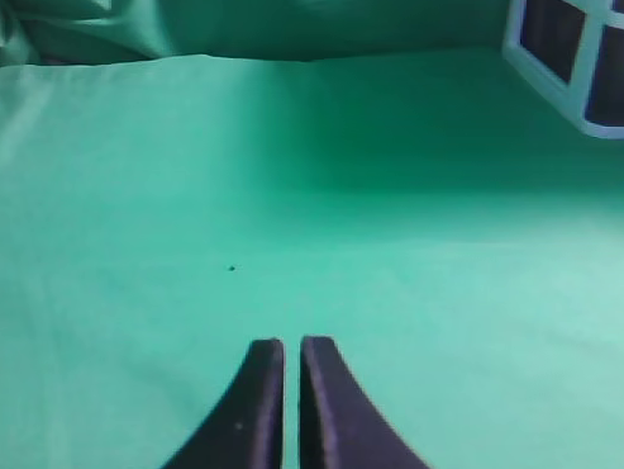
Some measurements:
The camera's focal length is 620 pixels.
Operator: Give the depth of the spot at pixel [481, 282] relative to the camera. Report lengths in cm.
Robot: 38.1 cm
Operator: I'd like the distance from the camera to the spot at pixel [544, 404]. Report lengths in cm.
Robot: 30.5 cm
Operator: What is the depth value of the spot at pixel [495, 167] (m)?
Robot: 0.502 m
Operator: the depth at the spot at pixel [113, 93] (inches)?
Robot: 24.7 in
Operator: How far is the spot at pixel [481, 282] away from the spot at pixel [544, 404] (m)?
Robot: 0.093 m
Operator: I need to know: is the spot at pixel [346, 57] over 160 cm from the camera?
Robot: no
